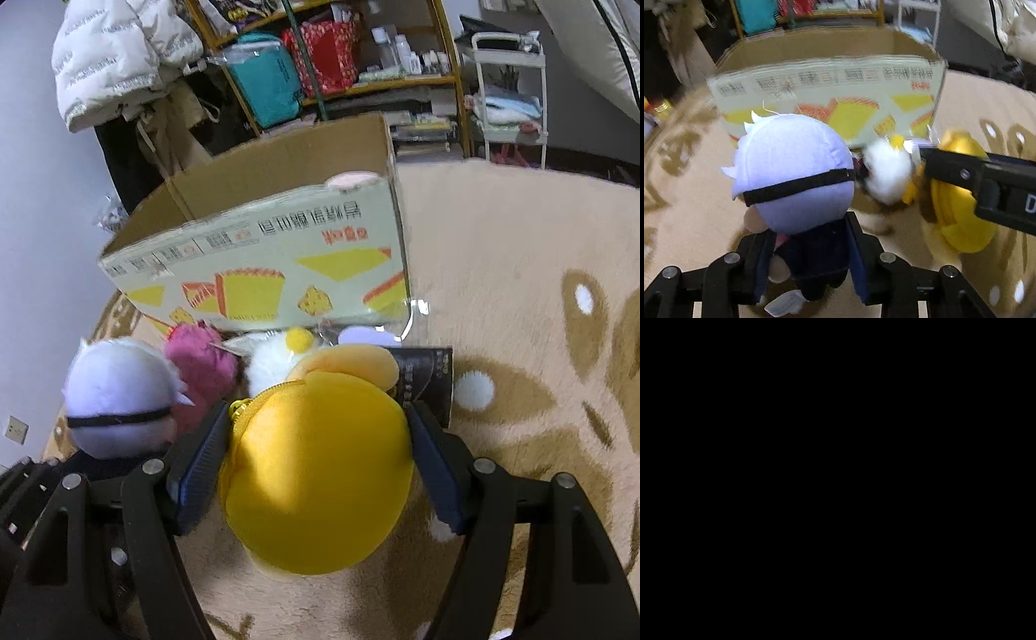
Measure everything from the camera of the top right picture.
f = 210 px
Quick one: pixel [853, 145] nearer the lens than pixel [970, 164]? nope
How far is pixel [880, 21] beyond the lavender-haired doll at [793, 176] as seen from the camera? Approximately 30.2 inches.
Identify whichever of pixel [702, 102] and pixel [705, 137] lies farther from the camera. That's pixel [702, 102].
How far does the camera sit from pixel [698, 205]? 8.2 inches or so.
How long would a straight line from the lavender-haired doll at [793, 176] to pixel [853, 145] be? ~6.6 inches
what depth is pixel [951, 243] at About 4.6 inches from the camera.
